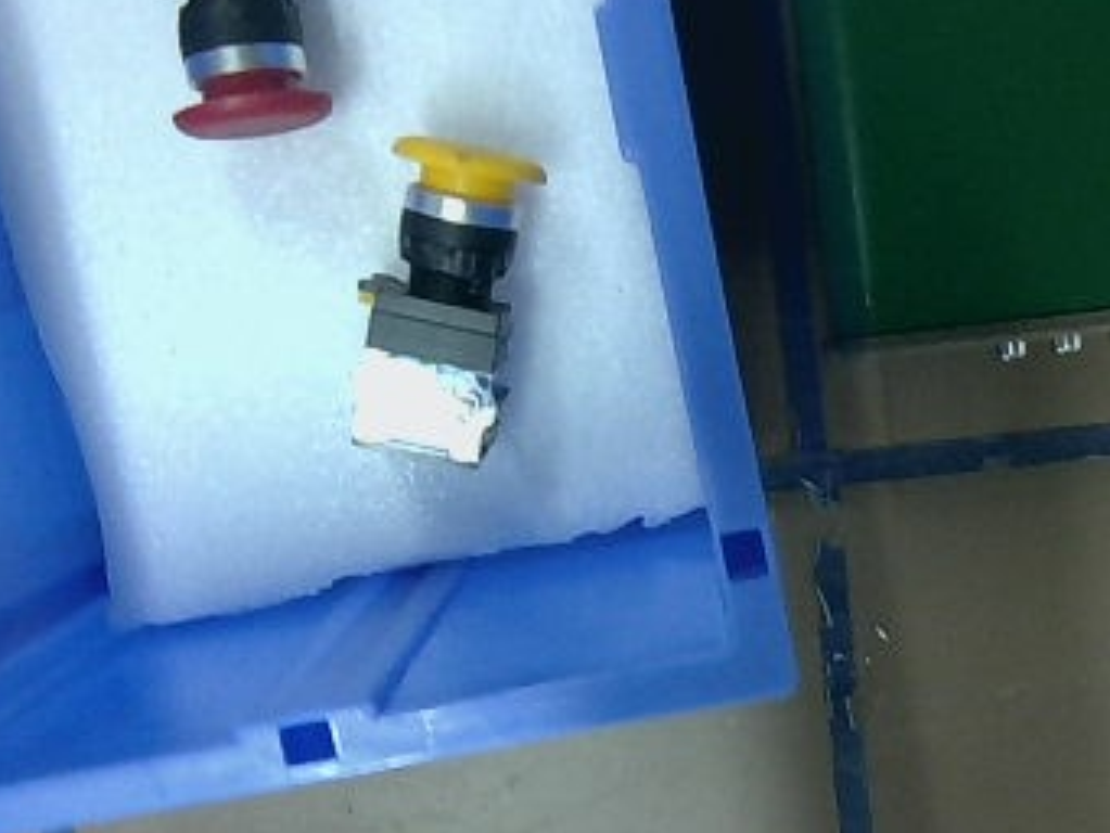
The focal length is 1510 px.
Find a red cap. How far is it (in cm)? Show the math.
Pixel: (245, 105)
Endpoints: (176, 113), (324, 94)
Size in pixels = √((324 - 176)² + (113 - 94)²) = 149 px
Physical size ≈ 3.5 cm
Distance from the camera = focal length × physical size / size in pixels = 1510 × 3.5 / 149 = 35.5 cm
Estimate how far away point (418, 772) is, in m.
0.456
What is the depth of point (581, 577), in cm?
39.0
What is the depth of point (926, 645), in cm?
45.2
